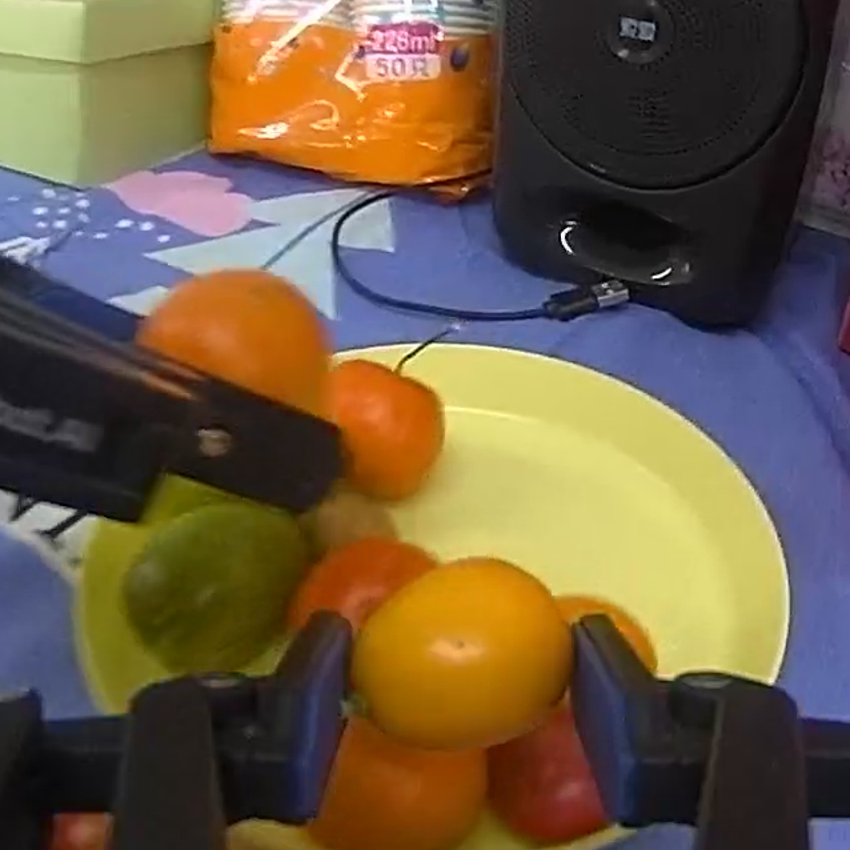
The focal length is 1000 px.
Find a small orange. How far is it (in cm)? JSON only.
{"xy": [389, 415], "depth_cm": 27.6}
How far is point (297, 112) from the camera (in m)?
0.450
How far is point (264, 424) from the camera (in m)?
0.164
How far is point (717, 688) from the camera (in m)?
0.097
